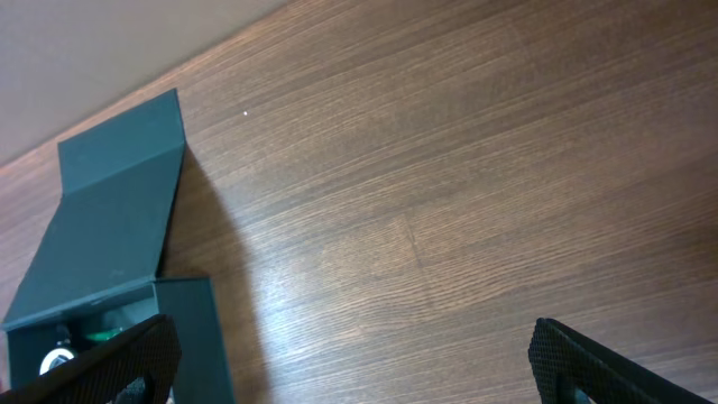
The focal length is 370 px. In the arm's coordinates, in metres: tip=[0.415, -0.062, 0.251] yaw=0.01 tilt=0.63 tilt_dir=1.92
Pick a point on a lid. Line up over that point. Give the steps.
Lid: at (95, 258)
Where the gripper would land: (422, 280)
Error right in the picture ≈ -0.334 m
Error up in the picture ≈ 0.019 m
Picture right, in the arm's axes = (cos(yaw), sin(yaw)) = (cos(0.01), sin(0.01)) = (1.000, 0.010)
Picture up, in the arm's axes = (-sin(yaw), cos(yaw)) = (-0.010, 1.000)
Move = error right × picture right + error up × picture up = -0.334 × (1.000, 0.010) + 0.019 × (-0.010, 1.000) = (-0.334, 0.016) m
Target = tip + move = (0.415, -0.062) + (-0.334, 0.016) = (0.081, -0.046) m
Distance to move = √((-0.334)² + 0.016²) = 0.334 m
Lined up to begin with (within 0.02 m)? 0.334 ≥ 0.02, so no
